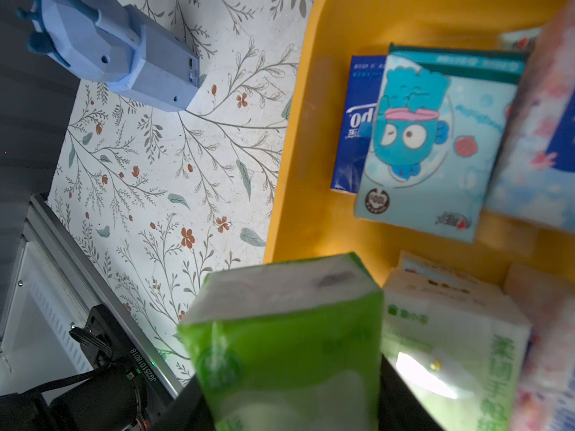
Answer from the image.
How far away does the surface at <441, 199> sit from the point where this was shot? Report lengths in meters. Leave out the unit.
0.100
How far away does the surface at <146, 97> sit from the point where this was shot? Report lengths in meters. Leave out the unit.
0.205
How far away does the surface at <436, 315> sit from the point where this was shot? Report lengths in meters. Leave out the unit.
0.100
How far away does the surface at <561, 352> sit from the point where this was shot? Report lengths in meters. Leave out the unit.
0.087
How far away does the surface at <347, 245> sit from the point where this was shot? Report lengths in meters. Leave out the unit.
0.170
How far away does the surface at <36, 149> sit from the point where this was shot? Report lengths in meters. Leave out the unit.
0.342
